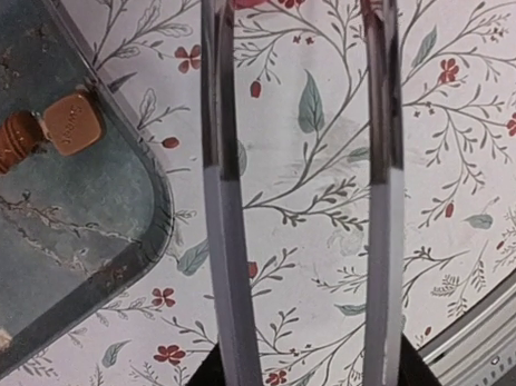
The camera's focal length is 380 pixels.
tool tip to the flowery cloth at (494, 114), in tool frame
Tell me briefly.
That's 12.0 centimetres to the right, 1.1 centimetres up and 15.8 centimetres forward.

